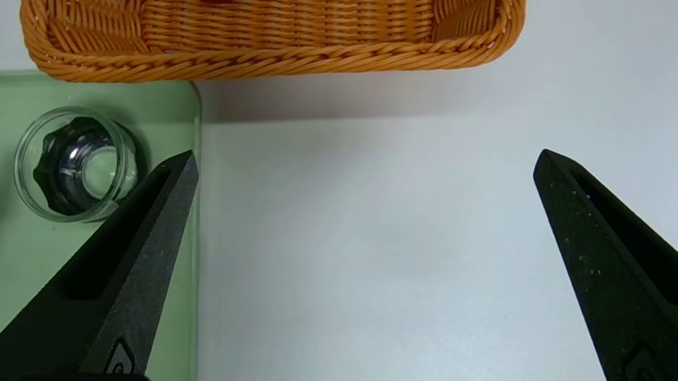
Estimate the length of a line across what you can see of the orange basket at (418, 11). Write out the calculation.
Actual size: about 29.4 cm
Edges: (20, 8), (524, 8)
Apparent size = 524 - 20 = 504 px
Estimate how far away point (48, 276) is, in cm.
33.3
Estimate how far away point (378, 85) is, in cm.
34.8
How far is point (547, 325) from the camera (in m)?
0.313
